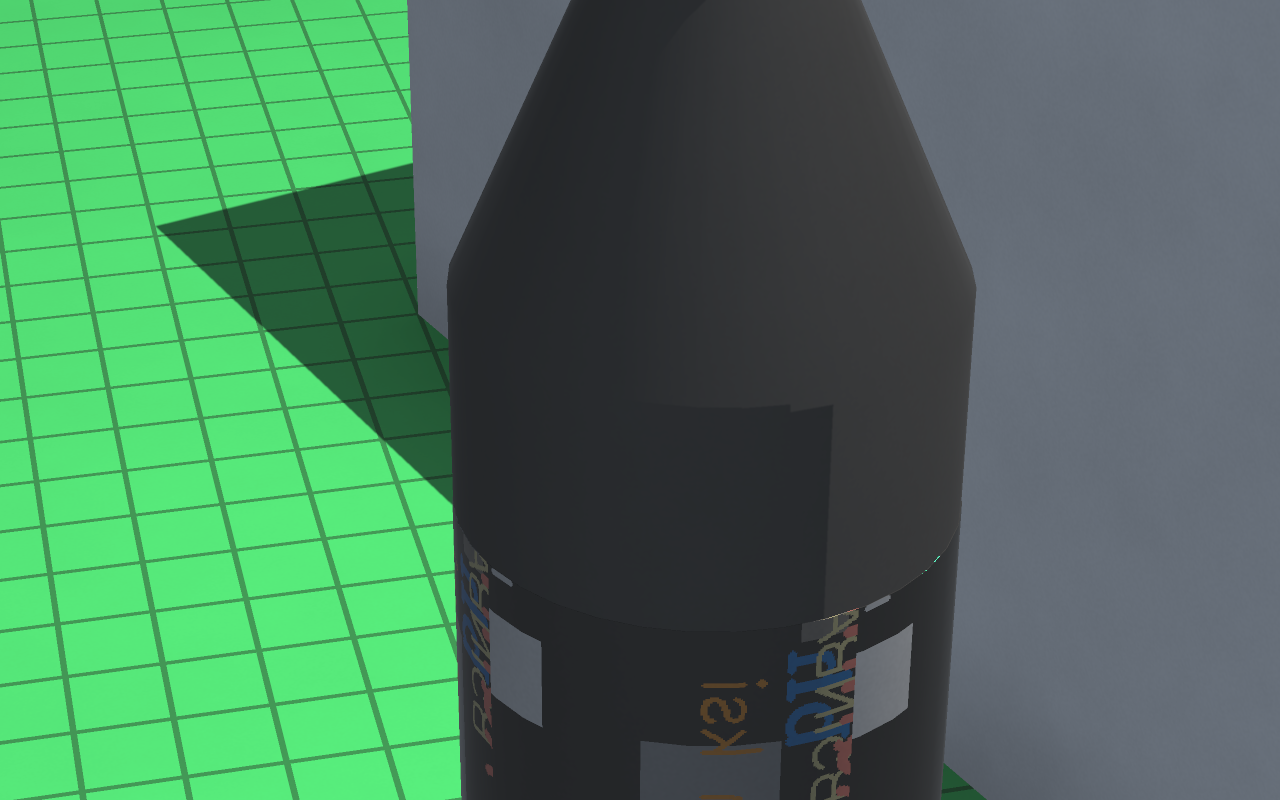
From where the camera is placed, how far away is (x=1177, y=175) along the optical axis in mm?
513

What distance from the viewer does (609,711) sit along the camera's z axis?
1.369 feet

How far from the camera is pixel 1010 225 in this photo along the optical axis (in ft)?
1.836

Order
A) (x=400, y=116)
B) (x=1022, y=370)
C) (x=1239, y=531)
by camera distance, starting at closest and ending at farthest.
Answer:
1. (x=1239, y=531)
2. (x=1022, y=370)
3. (x=400, y=116)

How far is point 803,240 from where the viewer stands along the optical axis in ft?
1.277

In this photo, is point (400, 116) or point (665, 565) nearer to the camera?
point (665, 565)

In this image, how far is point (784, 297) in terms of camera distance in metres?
0.389

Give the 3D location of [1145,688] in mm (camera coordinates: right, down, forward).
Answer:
(97, 55, 561)

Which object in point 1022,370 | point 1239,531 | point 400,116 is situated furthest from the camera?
point 400,116

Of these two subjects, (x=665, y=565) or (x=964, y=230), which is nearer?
(x=665, y=565)

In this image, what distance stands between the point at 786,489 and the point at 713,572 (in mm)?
16

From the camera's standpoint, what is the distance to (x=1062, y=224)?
545mm

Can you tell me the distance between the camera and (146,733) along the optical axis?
63.9cm

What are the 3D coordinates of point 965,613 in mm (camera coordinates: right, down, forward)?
(67, 44, 608)

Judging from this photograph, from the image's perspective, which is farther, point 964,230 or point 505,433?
point 964,230

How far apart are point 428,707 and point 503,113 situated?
0.163 metres

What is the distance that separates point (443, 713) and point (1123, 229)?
0.659ft

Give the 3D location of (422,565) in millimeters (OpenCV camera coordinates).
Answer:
(-52, 39, 698)

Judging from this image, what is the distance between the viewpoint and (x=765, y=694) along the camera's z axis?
0.413 metres

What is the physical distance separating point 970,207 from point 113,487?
25.8 cm

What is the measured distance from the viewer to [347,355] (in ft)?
2.584

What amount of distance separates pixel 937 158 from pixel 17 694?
0.239 meters
